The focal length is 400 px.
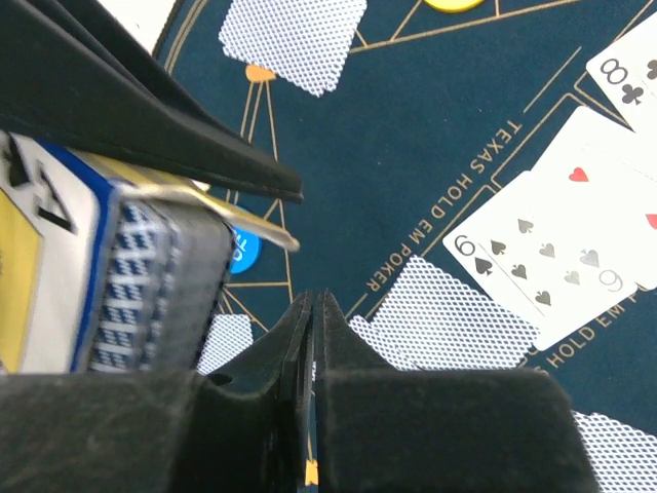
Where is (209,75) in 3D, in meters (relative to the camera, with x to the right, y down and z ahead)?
(-0.087, -0.124, 0.285)

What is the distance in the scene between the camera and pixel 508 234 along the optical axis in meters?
0.234

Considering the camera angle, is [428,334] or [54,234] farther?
[428,334]

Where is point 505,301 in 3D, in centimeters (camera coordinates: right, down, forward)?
(10.4, 3.1, 24.0)

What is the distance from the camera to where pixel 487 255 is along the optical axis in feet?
0.785

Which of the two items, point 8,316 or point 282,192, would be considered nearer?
point 8,316

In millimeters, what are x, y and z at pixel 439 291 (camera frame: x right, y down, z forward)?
(68, 26, 251)

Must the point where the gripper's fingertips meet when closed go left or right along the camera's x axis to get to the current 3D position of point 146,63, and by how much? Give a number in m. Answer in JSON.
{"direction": "left", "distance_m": 0.035}

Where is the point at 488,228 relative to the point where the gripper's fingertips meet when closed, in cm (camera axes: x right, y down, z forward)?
(9.8, -3.2, 8.8)

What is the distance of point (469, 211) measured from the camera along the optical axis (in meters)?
0.240

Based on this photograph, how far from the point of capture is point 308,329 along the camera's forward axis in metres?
0.109

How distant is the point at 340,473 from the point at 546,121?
0.241 m

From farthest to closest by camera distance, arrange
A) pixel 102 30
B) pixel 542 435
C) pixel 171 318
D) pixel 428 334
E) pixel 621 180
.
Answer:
pixel 428 334
pixel 621 180
pixel 102 30
pixel 171 318
pixel 542 435

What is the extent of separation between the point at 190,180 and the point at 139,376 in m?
0.045

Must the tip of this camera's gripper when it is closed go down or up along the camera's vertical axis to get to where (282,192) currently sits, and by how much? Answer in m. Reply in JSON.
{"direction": "up", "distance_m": 0.033}

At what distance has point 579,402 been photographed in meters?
0.234

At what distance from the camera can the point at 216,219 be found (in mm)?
57

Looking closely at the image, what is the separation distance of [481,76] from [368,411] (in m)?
0.240

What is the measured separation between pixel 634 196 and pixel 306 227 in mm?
190

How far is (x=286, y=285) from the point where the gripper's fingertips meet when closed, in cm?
14.1

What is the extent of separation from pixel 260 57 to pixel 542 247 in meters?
0.216

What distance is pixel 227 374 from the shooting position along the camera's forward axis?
7.7 centimetres

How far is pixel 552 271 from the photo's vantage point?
0.229 m

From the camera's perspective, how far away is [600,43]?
20.7 centimetres

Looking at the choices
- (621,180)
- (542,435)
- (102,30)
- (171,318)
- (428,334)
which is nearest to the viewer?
(542,435)

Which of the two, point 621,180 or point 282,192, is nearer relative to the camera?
point 282,192
